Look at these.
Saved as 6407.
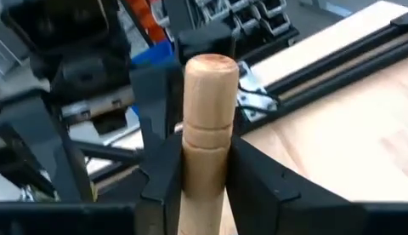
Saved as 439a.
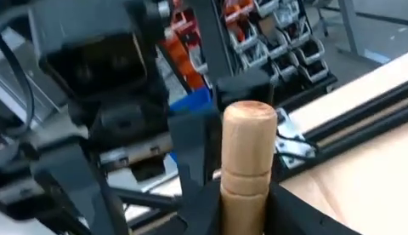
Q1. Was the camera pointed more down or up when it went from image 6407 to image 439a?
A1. up

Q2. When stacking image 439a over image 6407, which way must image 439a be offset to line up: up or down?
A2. up

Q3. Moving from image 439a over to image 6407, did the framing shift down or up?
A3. down

